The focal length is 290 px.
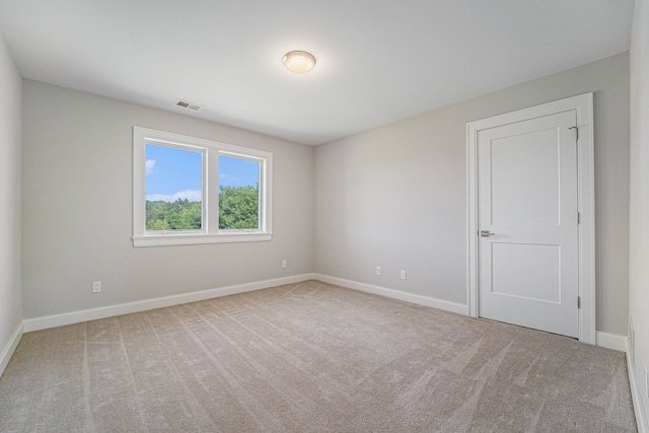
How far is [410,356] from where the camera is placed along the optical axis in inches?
92.1

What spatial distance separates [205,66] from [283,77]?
715 mm

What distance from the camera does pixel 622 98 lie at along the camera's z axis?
245cm

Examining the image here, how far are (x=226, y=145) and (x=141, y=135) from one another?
109cm

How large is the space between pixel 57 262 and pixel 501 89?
16.4ft

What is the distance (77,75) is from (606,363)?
17.0 feet

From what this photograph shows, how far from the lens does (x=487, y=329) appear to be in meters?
2.92

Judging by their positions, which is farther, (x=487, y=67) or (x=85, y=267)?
(x=85, y=267)

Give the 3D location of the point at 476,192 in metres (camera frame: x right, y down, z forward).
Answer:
(1.73, -0.28, 3.33)

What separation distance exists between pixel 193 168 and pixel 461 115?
11.7ft

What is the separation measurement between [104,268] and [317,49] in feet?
10.6

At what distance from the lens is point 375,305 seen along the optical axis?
147 inches

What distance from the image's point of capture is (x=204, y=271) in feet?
13.3

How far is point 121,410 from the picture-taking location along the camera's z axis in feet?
5.49

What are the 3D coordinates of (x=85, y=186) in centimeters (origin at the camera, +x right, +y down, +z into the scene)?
(-260, -33, 318)

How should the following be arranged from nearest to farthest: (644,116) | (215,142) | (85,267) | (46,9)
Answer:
(644,116) < (46,9) < (85,267) < (215,142)

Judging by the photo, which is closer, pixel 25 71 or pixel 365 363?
pixel 365 363

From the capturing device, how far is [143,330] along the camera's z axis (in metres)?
2.89

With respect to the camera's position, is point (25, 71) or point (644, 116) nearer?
point (644, 116)

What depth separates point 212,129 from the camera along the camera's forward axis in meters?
4.16

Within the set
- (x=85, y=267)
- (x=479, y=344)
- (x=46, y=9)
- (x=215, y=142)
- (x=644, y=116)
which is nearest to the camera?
(x=644, y=116)

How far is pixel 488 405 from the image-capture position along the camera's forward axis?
5.67ft

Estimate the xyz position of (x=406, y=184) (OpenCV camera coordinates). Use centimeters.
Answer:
(112, -45, 402)
